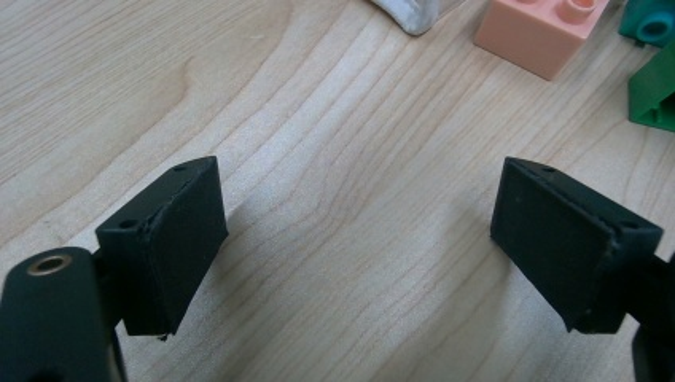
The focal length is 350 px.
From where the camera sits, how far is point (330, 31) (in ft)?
0.44

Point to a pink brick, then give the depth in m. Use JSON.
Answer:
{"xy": [546, 26], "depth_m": 0.112}

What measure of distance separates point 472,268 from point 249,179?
0.07m

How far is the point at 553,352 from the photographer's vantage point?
0.09 m

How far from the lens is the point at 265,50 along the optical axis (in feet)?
0.42

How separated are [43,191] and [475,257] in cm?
13.0

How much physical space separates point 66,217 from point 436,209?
110mm

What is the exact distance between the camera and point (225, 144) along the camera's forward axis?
0.11 meters

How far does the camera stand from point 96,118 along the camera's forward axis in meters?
0.12

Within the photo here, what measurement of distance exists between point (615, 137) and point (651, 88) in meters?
0.02

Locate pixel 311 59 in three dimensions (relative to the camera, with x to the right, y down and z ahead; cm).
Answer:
(-1.0, -4.9, 12.7)

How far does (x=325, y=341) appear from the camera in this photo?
0.09 metres

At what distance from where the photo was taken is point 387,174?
0.11 m

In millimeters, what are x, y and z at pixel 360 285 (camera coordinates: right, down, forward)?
(6, 26, 96)

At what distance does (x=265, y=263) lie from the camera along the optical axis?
98mm

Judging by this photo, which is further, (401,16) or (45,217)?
(401,16)

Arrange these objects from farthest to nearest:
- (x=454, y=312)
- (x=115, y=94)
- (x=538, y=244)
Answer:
(x=115, y=94) → (x=454, y=312) → (x=538, y=244)

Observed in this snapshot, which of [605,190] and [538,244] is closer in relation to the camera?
[538,244]
